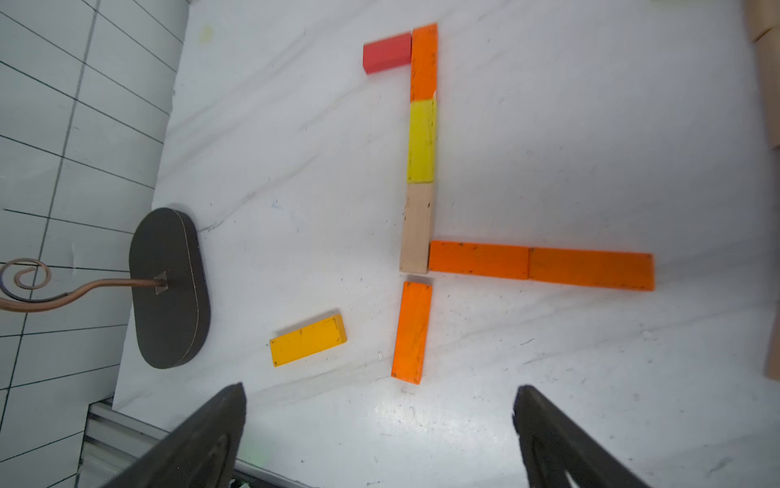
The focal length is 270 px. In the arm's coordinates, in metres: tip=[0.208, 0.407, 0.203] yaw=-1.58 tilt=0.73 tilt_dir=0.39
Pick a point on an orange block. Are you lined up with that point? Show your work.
Orange block: at (411, 332)
Going straight down, the gripper lands at: (443, 337)
Error right in the image ≈ -0.029 m
Error up in the image ≈ 0.006 m
Image right, in the arm's axes = (cos(yaw), sin(yaw)) = (cos(-1.58), sin(-1.58)) = (-0.009, -1.000)
Image up, in the arm's axes = (-sin(yaw), cos(yaw)) = (1.000, -0.009)
Move = error right × image right + error up × image up = -0.029 × (-0.009, -1.000) + 0.006 × (1.000, -0.009) = (0.006, 0.029) m
Goal = tip + move = (0.208, 0.407) + (0.006, 0.029) = (0.214, 0.436) m
Length of the move = √(0.006² + 0.029²) = 0.030 m
Lined up (within 0.02 m)? 0.030 ≥ 0.02, so no
